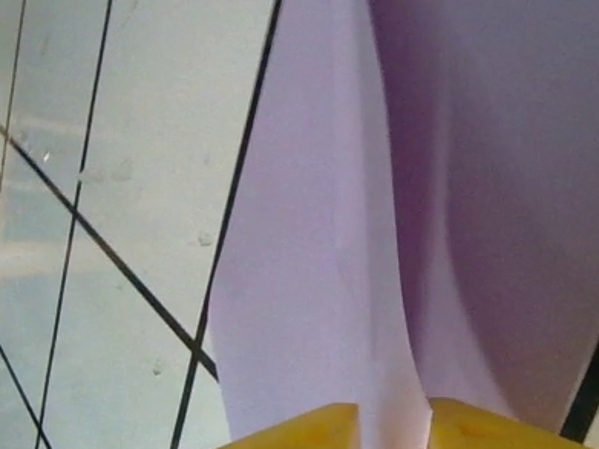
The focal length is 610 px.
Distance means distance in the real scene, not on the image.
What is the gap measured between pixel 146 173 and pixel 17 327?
14.6 cm

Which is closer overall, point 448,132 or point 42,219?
point 448,132

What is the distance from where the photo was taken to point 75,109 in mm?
244

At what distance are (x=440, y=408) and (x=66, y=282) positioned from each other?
0.20 meters

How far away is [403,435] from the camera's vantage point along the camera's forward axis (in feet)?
0.34

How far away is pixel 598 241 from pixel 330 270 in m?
0.06

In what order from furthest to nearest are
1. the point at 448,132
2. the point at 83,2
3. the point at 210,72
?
1. the point at 83,2
2. the point at 210,72
3. the point at 448,132

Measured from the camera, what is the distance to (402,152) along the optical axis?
11.1 cm

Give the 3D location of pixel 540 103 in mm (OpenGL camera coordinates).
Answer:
(38, 19, -91)

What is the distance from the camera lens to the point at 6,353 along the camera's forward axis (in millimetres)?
312

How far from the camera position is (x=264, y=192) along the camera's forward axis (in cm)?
14.8

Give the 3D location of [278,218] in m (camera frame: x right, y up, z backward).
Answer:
(-0.005, 0.001, -0.143)

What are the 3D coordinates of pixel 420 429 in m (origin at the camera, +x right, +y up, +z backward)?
(0.021, -0.035, -0.101)

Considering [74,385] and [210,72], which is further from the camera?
[74,385]

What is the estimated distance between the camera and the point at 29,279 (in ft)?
0.94

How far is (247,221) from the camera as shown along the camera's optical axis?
0.502 ft

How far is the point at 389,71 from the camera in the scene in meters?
0.11

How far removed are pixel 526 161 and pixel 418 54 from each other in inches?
1.20

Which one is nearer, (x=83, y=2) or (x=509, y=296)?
(x=509, y=296)

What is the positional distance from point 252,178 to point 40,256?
16.0 cm

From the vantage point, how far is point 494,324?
0.10 metres

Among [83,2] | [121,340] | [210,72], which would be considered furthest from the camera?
[83,2]
